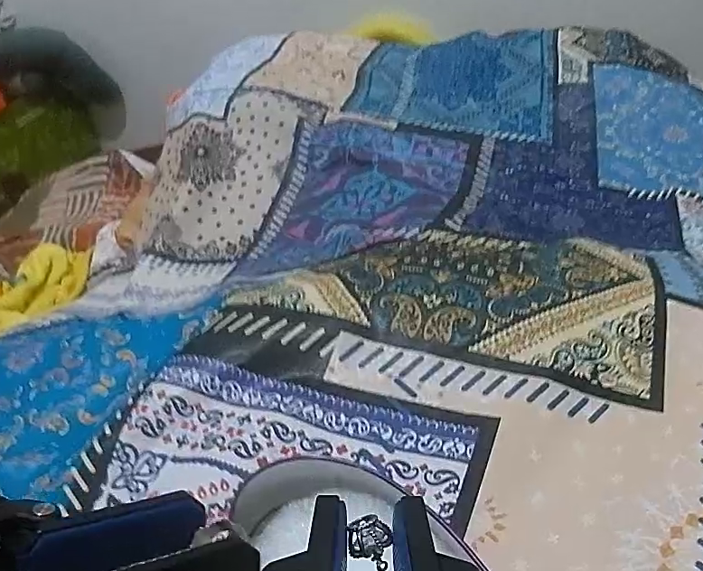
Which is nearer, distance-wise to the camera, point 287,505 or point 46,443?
point 287,505

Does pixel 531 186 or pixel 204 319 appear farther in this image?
pixel 531 186

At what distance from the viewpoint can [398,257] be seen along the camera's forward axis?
12.48 inches

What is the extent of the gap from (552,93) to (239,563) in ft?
2.080

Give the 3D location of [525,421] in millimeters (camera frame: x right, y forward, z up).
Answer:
(74, 225, -56)

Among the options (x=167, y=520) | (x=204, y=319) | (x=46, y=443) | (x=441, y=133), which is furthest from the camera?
(x=441, y=133)

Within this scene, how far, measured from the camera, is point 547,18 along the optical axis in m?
1.205

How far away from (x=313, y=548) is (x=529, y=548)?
126mm

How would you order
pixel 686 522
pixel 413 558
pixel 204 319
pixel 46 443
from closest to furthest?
pixel 413 558 → pixel 686 522 → pixel 46 443 → pixel 204 319

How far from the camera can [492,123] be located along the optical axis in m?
0.623

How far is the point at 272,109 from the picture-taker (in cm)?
64.0

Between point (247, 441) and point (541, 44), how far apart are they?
63.9 centimetres

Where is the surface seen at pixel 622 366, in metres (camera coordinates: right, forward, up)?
(0.129, 0.243, -0.035)

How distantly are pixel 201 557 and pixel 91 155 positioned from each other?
1880mm

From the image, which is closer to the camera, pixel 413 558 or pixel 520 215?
pixel 413 558

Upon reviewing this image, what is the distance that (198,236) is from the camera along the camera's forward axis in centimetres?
56.6

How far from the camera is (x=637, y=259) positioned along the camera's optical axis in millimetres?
321

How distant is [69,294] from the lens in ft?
2.076

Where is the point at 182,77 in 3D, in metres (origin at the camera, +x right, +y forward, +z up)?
(-0.507, 1.576, 0.651)

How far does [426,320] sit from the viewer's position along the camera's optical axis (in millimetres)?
270

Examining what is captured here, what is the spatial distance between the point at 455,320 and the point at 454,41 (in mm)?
566

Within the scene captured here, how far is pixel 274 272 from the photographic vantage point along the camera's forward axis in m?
0.431

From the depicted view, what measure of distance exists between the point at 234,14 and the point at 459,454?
150.8 centimetres
